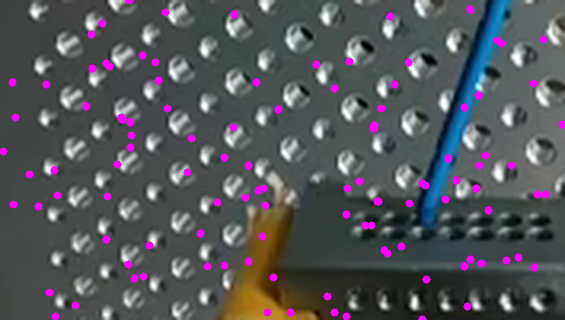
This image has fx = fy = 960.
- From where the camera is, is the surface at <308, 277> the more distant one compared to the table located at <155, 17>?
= No
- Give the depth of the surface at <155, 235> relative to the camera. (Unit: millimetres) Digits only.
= 365
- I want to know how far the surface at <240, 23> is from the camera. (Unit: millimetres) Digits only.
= 308
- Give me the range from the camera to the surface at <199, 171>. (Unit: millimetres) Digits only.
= 340
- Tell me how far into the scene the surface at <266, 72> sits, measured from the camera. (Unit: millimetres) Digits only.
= 311
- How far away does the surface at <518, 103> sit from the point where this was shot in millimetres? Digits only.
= 282
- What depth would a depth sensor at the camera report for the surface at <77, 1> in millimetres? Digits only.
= 325
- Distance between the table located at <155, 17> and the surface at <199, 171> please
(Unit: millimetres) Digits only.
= 56
